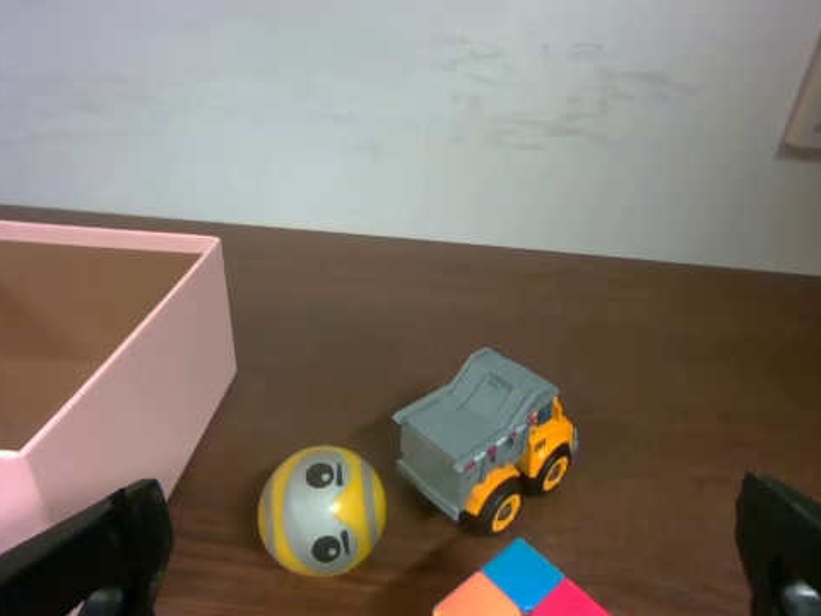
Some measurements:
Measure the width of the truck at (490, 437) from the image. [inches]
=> 3.4 inches
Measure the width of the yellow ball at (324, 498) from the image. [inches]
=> 2.2 inches
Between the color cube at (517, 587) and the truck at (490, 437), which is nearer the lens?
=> Pretty sure it's the color cube.
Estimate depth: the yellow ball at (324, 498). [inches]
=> I'd say 9.3 inches.
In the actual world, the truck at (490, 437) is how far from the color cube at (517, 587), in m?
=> My estimate is 0.069 metres.
